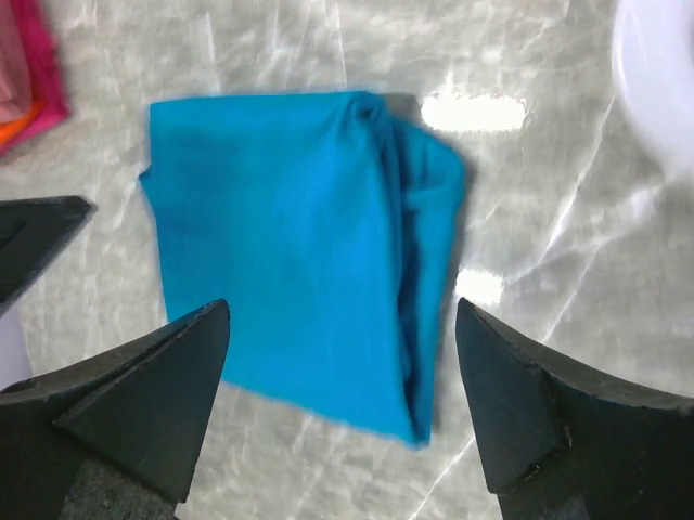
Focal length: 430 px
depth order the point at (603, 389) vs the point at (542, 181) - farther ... the point at (542, 181)
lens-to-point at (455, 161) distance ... 0.215 meters
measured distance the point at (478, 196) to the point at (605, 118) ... 0.066 meters
